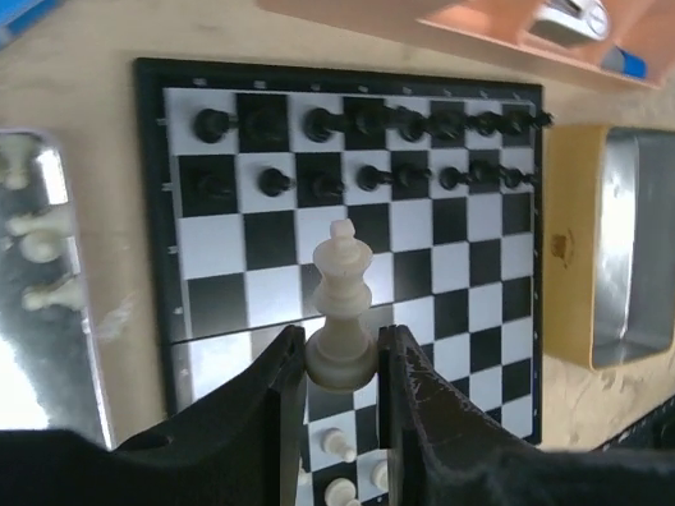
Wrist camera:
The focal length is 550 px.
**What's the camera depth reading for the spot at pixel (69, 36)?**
about 10.4 inches

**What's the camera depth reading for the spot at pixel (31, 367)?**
about 10.7 inches

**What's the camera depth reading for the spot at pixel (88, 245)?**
about 11.0 inches

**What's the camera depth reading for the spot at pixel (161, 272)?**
about 11.1 inches

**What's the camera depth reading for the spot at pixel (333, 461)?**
about 13.4 inches

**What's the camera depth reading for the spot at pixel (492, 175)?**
about 14.7 inches

